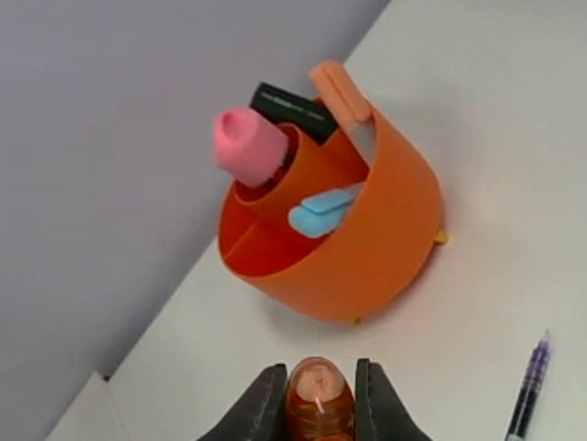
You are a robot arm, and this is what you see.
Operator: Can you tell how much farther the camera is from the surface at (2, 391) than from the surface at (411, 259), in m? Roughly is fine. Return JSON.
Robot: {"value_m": 0.26}
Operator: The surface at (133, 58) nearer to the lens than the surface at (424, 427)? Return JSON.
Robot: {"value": false}
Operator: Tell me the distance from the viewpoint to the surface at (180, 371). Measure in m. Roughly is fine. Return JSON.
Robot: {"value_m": 0.64}
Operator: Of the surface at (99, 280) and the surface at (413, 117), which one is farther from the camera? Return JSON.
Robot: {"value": "surface at (99, 280)"}
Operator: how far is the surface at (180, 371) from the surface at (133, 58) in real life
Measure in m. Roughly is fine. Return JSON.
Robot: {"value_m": 0.28}
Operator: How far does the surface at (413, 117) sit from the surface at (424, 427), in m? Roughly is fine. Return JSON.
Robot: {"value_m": 0.27}
